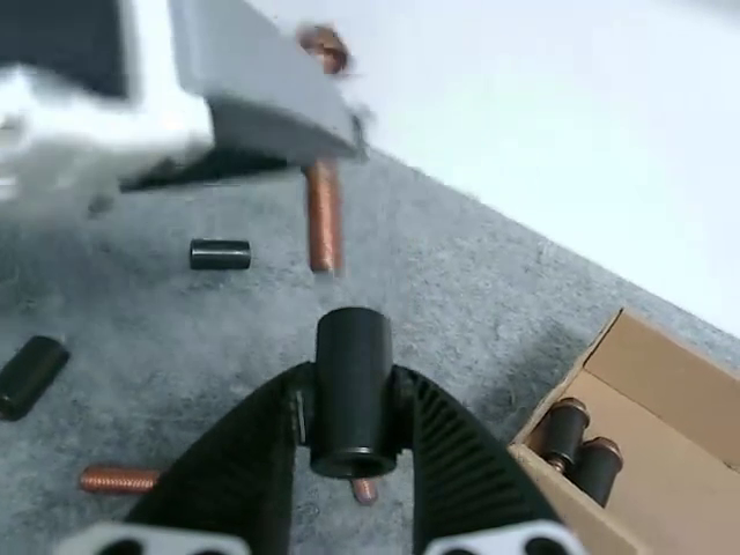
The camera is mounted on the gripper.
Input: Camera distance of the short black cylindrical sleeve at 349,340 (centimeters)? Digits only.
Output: 12.9
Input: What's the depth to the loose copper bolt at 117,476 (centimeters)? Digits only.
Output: 19.6
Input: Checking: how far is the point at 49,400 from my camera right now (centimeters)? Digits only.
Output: 21.9
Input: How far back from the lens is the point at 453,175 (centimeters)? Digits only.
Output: 49.4
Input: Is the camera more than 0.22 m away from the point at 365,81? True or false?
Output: True
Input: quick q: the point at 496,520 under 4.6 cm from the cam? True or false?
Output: False
